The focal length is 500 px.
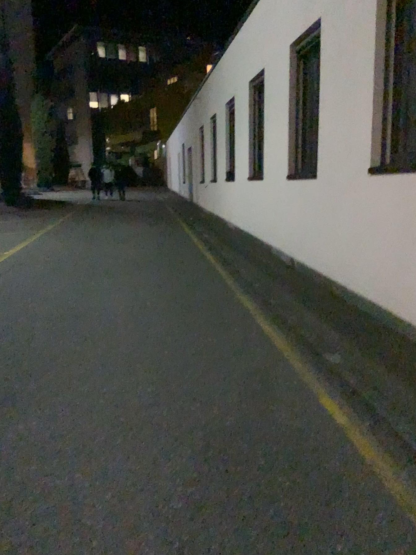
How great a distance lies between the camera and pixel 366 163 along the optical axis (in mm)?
4526

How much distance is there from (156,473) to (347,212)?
3384 millimetres

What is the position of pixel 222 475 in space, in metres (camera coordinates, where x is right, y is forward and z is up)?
(0.07, 2.32, -0.93)

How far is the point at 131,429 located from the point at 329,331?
222cm

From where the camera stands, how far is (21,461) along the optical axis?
2.40 meters

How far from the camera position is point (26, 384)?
3.25 metres

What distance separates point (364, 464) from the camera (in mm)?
2471

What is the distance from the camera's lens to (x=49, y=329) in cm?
434

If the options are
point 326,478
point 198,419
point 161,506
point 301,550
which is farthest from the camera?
point 198,419

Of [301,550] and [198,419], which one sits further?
[198,419]

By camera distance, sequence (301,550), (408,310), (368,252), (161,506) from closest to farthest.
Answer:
(301,550) → (161,506) → (408,310) → (368,252)

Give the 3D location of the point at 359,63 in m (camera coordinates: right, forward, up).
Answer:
(1.36, 4.43, 1.91)

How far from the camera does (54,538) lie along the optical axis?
74.9 inches

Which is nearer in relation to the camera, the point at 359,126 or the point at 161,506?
the point at 161,506

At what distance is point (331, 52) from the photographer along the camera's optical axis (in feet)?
16.1

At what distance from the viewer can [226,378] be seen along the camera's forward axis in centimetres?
343

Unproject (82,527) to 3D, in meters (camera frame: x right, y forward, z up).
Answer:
(-0.50, 1.97, -0.99)

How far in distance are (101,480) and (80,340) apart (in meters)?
1.95

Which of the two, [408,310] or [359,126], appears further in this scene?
[359,126]

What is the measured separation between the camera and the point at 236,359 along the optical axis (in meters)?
3.78

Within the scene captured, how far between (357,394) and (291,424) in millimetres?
615

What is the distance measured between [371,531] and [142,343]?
2430 millimetres

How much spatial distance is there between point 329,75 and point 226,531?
4.44 m
